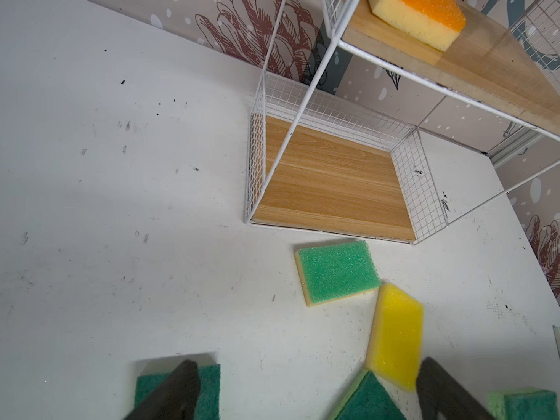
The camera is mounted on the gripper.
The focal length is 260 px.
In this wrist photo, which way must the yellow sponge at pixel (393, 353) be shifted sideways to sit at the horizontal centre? Left
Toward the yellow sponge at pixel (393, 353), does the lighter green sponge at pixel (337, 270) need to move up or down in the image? Down
